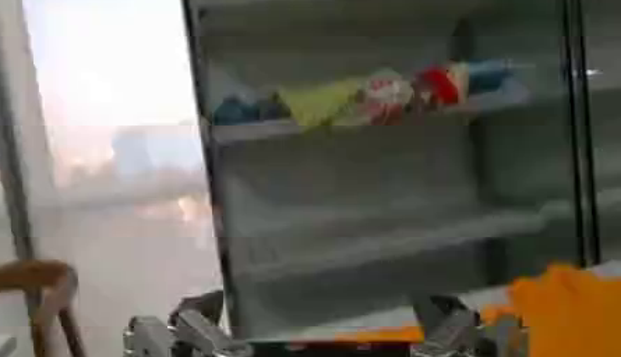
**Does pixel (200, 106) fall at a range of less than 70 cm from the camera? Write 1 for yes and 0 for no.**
0

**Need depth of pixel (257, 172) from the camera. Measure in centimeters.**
Roughly 152.3 cm.

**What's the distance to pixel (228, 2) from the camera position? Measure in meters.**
1.162 m or so.

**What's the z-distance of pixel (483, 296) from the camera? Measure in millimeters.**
Estimated at 647 mm.

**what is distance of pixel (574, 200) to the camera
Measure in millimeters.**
I'd estimate 1266 mm.

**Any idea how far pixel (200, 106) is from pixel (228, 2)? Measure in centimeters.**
Just about 42.8 cm.

